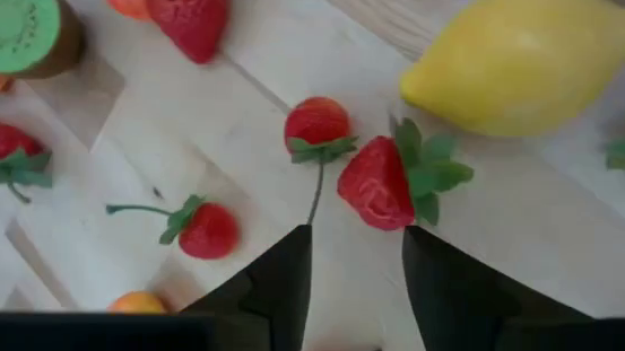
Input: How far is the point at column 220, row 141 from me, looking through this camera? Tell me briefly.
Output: Estimated at 6.7 in.
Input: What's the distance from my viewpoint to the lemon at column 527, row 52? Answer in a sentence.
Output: It's 3.7 in away.
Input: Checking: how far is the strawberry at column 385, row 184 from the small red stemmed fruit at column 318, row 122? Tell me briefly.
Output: Around 1.5 in.
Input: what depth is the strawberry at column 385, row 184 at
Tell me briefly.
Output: About 4.5 in.
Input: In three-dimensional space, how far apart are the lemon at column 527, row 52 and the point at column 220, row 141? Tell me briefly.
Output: Around 4.9 in, point to point.
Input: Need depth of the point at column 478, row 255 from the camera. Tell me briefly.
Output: Looks like 5.2 in.
